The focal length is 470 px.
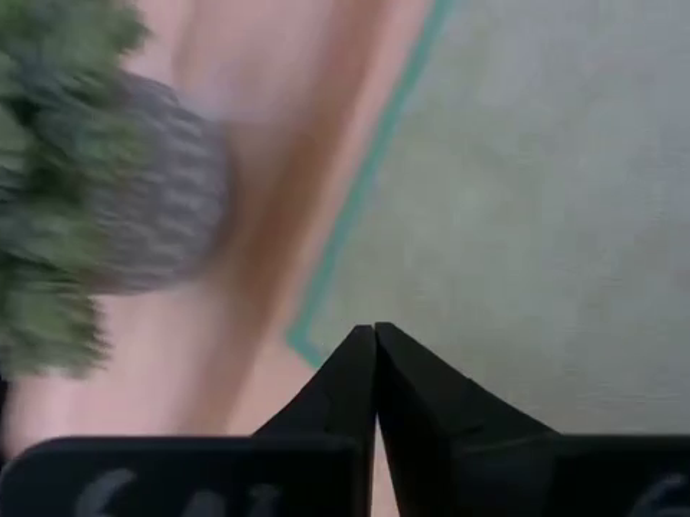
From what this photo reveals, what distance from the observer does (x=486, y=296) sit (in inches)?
5.38

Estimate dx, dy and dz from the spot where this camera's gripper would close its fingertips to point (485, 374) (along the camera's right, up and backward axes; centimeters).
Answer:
(3.5, -1.3, -2.6)

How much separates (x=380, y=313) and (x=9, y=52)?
133 millimetres

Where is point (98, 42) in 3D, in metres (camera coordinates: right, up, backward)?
(-0.071, 0.062, -0.130)

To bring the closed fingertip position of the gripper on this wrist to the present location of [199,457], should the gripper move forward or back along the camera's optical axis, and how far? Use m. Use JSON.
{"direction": "back", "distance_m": 0.075}

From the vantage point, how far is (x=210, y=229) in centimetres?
19.2

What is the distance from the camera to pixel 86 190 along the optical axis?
139 millimetres

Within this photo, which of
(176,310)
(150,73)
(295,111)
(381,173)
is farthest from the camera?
(150,73)

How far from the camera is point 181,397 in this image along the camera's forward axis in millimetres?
219

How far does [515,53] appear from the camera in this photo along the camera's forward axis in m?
0.137

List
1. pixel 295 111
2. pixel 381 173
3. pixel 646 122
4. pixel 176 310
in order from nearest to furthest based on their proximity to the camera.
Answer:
1. pixel 646 122
2. pixel 381 173
3. pixel 295 111
4. pixel 176 310

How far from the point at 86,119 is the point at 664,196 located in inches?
5.98

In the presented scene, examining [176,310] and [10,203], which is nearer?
[10,203]

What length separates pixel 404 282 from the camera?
0.501 ft

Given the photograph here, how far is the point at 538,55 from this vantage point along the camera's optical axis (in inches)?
5.23

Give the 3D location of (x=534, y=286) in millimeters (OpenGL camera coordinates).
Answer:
(52, -8, -129)

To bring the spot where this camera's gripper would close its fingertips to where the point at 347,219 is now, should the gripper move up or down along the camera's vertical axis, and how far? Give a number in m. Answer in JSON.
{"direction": "up", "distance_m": 0.035}

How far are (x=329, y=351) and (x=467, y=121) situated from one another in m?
0.090

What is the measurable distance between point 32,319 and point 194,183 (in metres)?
0.073

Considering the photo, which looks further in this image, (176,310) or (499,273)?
(176,310)

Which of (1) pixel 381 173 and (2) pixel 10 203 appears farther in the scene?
(1) pixel 381 173

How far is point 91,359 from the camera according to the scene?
15.6cm

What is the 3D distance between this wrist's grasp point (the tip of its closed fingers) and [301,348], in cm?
7.2

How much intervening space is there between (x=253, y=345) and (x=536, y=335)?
112mm

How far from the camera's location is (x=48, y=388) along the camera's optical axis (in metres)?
0.308

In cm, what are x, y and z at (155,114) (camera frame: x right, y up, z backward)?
(-6.8, 5.2, -16.6)
